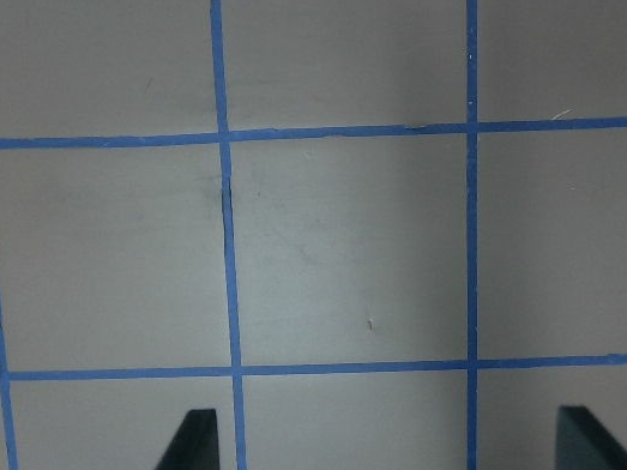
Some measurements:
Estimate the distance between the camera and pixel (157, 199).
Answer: 55.3 cm.
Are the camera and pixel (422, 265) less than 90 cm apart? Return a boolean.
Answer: True
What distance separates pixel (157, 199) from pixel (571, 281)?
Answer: 41.8 cm.
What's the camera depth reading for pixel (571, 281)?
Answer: 54.2 cm.
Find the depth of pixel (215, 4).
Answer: 52.1 cm.
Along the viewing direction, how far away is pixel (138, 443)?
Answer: 59.3 cm.
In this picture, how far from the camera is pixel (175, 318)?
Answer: 57.0 cm.
